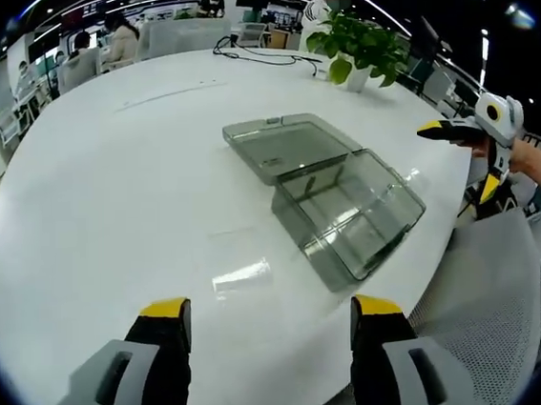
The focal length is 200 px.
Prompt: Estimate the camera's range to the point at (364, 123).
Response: 41.0 centimetres.

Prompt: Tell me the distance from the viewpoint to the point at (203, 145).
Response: 26.4 centimetres.

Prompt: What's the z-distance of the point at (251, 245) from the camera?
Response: 18.4 centimetres.

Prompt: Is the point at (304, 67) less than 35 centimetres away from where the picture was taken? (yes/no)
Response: No.

